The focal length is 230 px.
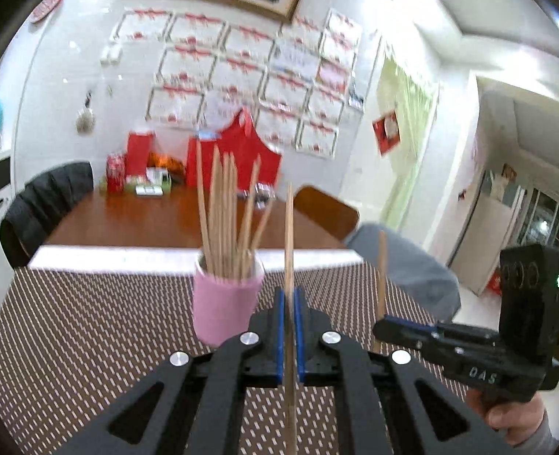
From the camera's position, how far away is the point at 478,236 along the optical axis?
8.097ft

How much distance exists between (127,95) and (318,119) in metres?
1.03

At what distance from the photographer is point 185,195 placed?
75.8 cm

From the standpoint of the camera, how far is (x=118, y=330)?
213 millimetres

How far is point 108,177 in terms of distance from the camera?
0.58 metres

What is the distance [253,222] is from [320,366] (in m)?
0.63

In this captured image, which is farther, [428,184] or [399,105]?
[428,184]

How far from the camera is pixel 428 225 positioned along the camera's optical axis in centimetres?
183.8

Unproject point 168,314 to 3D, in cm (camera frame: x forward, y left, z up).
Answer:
(27.3, 15.7, -12.0)

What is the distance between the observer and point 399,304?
44.0cm

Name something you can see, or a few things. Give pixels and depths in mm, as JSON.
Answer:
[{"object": "pink cylindrical cup", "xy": [226, 307], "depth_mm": 230}]

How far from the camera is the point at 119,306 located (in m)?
0.25

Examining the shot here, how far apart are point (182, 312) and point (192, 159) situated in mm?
716

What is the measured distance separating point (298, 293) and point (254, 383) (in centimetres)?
5.7

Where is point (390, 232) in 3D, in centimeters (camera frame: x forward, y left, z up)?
(69.6, -37.3, -1.3)

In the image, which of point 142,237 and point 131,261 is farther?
point 142,237

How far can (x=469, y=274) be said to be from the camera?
8.446 ft
